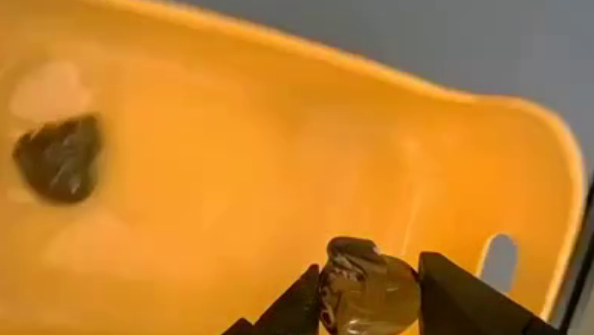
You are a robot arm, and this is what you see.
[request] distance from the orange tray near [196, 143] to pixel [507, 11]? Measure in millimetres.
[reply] Around 118 millimetres.
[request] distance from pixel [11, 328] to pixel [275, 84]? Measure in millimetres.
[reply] Around 101 millimetres.
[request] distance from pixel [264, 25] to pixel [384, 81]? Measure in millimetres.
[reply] Around 46 millimetres.
